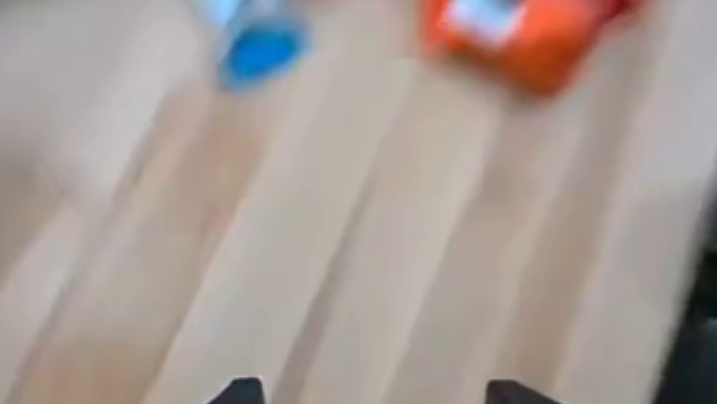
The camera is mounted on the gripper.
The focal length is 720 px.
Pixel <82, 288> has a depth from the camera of 24 cm.
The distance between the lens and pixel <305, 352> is 28 cm.
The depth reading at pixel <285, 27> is 29 cm.
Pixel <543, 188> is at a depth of 34 cm.
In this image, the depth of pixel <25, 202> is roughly 24 cm.
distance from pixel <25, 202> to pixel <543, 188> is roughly 23 cm
